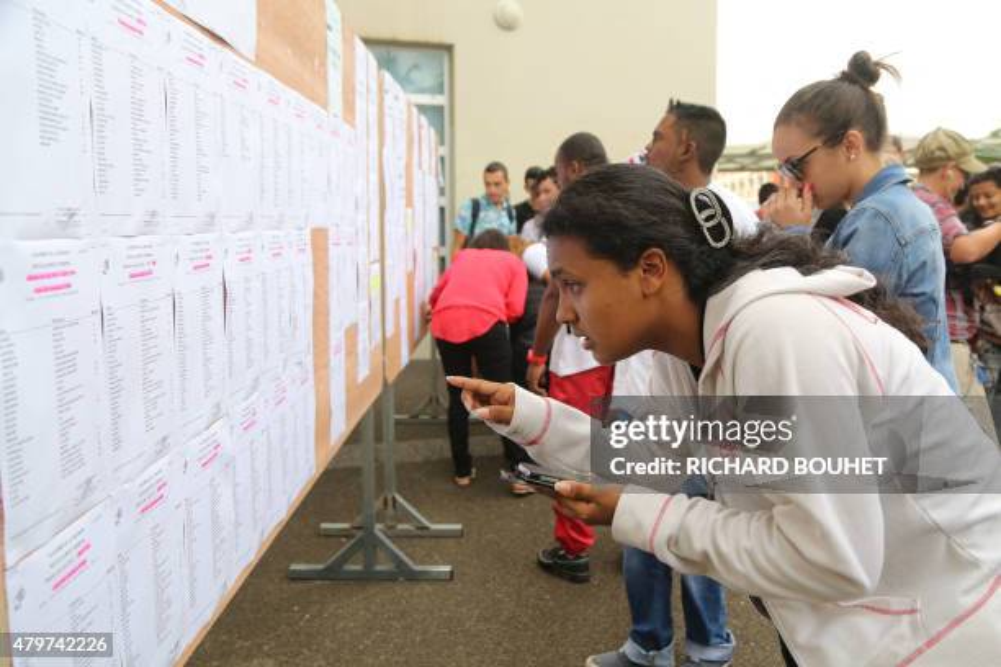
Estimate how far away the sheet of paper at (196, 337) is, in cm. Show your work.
Edge pixels: (198, 234), (203, 430)
Physical size: about 29.1 cm
Size in pixels = sqrt((203 - 198)^2 + (430 - 234)^2) = 196 px
Focal length: about 710 px
Depth = focal length * physical size / size in pixels = 710 * 29.1 / 196 = 105.4 cm
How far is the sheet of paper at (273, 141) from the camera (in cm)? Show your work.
Edge pixels: (274, 80), (276, 228)
Physical size: about 29.2 cm
Size in pixels = sqrt((276 - 274)^2 + (228 - 80)^2) = 148 px
Depth = focal length * physical size / size in pixels = 710 * 29.2 / 148 = 140.1 cm
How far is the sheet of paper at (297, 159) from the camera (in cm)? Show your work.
Edge pixels: (292, 91), (297, 229)
Physical size: about 30.0 cm
Size in pixels = sqrt((297 - 292)^2 + (229 - 91)^2) = 138 px
Depth = focal length * physical size / size in pixels = 710 * 30.0 / 138 = 154.3 cm
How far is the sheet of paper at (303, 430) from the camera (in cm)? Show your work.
Edge pixels: (303, 359), (302, 485)
Physical size: about 28.8 cm
Size in pixels = sqrt((303 - 302)^2 + (485 - 359)^2) = 126 px
Depth = focal length * physical size / size in pixels = 710 * 28.8 / 126 = 162.3 cm
